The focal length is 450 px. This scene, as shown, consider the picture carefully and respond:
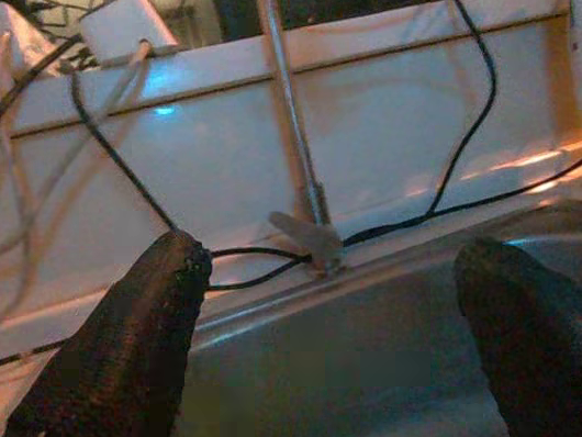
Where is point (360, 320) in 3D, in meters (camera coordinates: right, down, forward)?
(0.063, 0.092, 0.399)

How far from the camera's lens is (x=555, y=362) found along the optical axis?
0.067 meters

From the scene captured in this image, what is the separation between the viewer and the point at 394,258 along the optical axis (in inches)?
16.93

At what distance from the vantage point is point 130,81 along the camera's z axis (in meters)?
0.390

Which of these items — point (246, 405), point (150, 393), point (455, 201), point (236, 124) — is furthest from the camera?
point (455, 201)

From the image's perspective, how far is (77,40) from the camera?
1.284ft

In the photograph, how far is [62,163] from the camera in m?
0.395

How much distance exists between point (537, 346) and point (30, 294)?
1.473ft

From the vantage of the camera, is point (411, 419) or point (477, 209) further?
point (477, 209)

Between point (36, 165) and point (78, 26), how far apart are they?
0.123 m

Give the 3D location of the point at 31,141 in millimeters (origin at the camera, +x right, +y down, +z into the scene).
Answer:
(-226, -67, 385)

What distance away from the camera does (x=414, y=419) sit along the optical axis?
415 millimetres

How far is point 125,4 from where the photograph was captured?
1.208ft

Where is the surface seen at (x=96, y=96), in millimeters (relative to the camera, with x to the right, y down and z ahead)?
(-166, -104, 379)

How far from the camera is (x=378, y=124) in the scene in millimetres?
492

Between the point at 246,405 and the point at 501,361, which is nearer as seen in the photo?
the point at 501,361

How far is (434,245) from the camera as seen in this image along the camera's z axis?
1.442ft

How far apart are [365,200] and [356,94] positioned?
0.116 metres

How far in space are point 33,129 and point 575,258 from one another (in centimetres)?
48.8

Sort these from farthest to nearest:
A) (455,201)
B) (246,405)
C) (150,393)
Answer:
(455,201) → (246,405) → (150,393)

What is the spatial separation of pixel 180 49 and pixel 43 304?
271 mm

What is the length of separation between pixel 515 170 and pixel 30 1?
0.553 m
